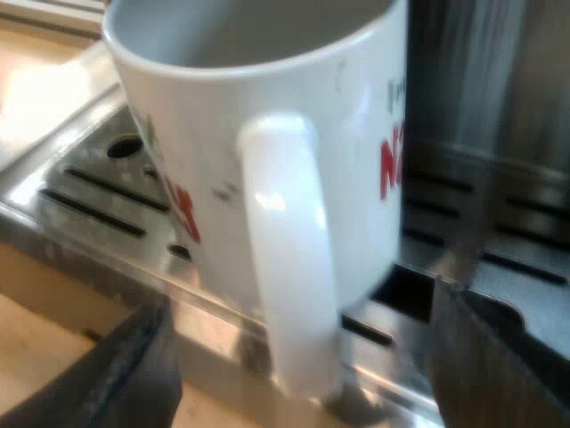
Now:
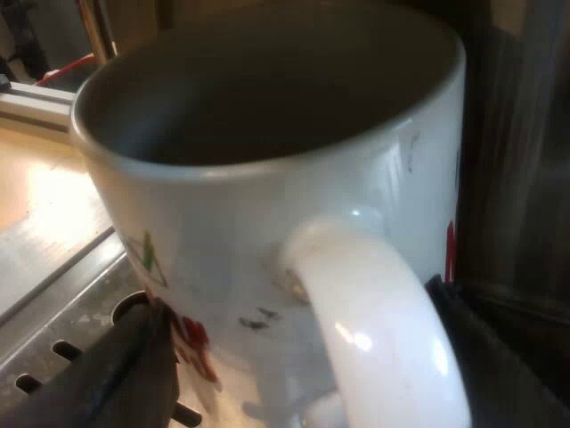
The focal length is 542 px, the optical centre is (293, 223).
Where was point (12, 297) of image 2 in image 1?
[27, 144]
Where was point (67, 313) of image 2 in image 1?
[71, 151]
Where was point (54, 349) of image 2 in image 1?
[64, 172]
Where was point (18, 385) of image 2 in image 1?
[39, 194]
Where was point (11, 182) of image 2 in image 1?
[8, 73]
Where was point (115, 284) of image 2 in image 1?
[106, 132]
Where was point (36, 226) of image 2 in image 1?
[39, 96]
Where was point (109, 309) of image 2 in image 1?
[103, 148]
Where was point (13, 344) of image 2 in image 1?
[32, 171]
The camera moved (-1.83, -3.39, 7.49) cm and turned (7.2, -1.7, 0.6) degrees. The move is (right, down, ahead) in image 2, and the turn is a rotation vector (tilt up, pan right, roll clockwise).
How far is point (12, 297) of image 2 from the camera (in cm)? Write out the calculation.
In image 1: (27, 144)
Lens distortion: small
Corrected for the turn = (27, 144) rotated by (-7.2, 1.7, -0.6) degrees = (49, 216)
Shift in y = 216 - 297 = -81 px
Pixels from centre = 216 - 223 = -7 px
Depth = (focal length * move down - pixels from centre * move ahead) / shift = (542 * (-3.39) - (-7) * 7.49) / (-81) = (-1837.38 - (-52.43)) / (-81) = -1784.95 / (-81) = 22.0 cm
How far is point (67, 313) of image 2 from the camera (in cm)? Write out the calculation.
In image 1: (71, 151)
Lens distortion: small
Corrected for the turn = (71, 151) rotated by (-7.2, 1.7, -0.6) degrees = (91, 222)
Shift in y = 222 - 313 = -91 px
Pixels from centre = 222 - 223 = -1 px
Depth = (focal length * move down - pixels from centre * move ahead) / shift = (542 * (-3.39) - (-1) * 7.49) / (-91) = (-1837.38 - (-7.49)) / (-91) = -1829.89 / (-91) = 20.1 cm
